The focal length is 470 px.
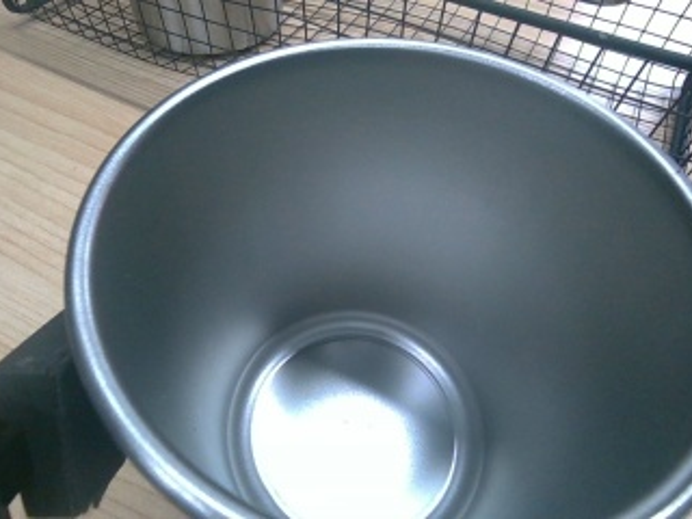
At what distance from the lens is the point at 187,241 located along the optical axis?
0.09m

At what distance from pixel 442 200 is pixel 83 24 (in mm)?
280

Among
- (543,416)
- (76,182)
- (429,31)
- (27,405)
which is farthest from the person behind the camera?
(429,31)

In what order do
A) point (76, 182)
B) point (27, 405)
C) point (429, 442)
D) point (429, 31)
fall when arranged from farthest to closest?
point (429, 31), point (76, 182), point (429, 442), point (27, 405)

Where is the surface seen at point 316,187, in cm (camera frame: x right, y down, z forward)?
(-0.7, -1.6, 10.6)

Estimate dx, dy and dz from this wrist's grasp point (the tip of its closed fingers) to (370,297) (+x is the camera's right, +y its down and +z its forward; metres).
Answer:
(0.001, 0.004, 0.019)

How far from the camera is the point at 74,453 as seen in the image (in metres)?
0.07

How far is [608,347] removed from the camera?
3.38 inches

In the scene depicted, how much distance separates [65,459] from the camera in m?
0.06

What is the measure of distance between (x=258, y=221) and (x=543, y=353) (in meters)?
0.07

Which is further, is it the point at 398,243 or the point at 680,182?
the point at 398,243

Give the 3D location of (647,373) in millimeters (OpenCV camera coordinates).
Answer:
(48, 18, 76)

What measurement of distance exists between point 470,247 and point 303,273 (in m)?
0.04

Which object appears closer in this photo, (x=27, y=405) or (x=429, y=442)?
(x=27, y=405)

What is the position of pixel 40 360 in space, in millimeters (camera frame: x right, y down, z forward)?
(-41, 14, 62)

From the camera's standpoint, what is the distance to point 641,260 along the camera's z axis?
82mm

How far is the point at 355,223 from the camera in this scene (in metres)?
0.12

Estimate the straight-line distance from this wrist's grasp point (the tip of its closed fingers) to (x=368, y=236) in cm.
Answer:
1.3

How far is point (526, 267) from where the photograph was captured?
101 mm

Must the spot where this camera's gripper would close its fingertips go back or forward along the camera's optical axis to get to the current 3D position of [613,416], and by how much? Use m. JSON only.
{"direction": "back", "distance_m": 0.033}

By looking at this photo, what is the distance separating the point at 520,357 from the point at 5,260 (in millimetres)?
186

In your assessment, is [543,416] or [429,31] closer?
[543,416]

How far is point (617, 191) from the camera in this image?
8.5 cm

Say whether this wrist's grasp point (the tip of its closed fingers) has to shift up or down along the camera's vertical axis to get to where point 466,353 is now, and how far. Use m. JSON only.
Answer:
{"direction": "down", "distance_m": 0.018}

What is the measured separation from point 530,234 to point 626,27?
0.826 ft

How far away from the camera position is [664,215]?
7.9 centimetres

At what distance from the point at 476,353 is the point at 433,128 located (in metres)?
0.06
